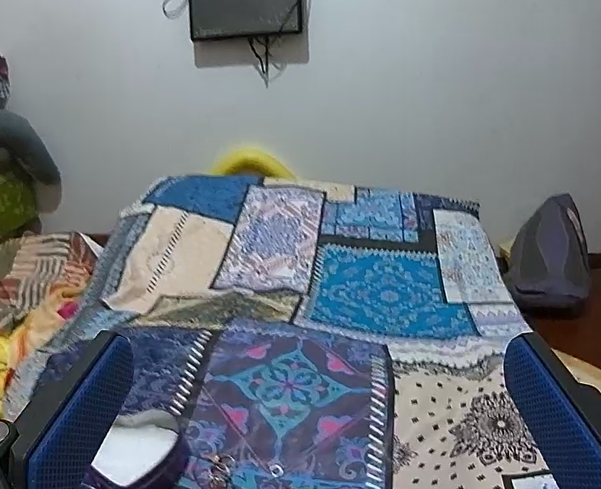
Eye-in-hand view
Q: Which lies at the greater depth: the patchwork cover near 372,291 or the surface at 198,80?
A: The surface at 198,80, by depth.
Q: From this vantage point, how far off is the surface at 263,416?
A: 0.410 meters, roughly.
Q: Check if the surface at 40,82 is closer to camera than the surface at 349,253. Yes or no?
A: No
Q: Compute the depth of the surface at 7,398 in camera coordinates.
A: That's 0.478 meters.
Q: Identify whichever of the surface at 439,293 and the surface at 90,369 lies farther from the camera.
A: The more distant is the surface at 439,293.
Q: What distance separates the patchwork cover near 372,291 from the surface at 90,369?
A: About 0.671 meters apart.
